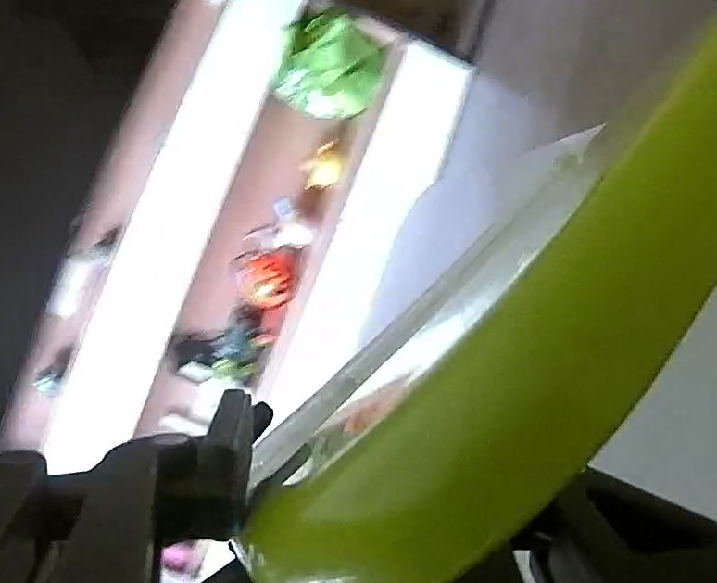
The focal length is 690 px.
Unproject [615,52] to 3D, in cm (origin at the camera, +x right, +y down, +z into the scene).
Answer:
(56.2, -50.5, 134.6)

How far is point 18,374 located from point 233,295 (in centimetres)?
78.0

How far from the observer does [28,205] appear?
2011mm

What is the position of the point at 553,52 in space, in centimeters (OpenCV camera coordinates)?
(51.1, -60.7, 164.9)

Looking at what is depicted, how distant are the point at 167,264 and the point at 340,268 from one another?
538 millimetres

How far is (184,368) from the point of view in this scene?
230.2 cm

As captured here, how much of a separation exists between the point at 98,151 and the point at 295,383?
3.198ft

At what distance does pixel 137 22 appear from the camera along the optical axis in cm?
206.2

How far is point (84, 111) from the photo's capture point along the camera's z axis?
2.04 metres

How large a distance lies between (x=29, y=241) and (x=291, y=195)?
89.6 centimetres

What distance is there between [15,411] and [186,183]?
3.084 ft

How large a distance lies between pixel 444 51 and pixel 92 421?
1.63 metres

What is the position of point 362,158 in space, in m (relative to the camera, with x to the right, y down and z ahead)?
(0.016, -0.421, 2.150)

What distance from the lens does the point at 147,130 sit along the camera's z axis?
2116 millimetres

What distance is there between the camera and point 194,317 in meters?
2.29

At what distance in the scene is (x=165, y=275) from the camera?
2.04 m

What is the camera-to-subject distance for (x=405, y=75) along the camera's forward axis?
2.15m

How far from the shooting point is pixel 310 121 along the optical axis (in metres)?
2.34
